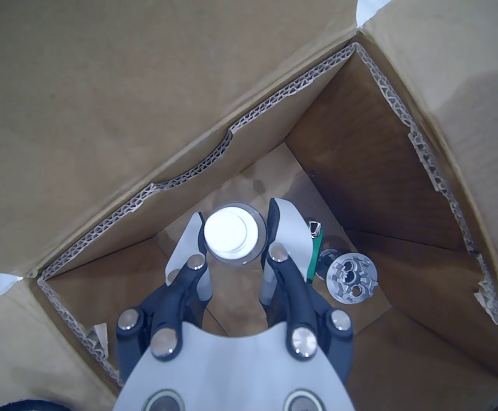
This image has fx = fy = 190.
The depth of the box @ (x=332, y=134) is 0.166 meters.
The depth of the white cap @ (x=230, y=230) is 0.095 meters.
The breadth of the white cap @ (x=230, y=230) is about 0.027 meters.
